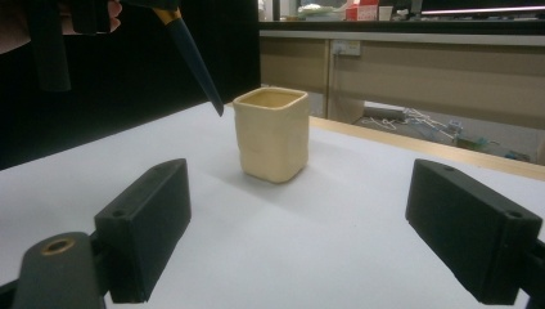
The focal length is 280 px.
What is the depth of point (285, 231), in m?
0.299
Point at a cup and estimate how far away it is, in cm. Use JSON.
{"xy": [283, 131], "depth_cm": 33.6}
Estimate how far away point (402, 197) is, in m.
0.339
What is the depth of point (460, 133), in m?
1.802
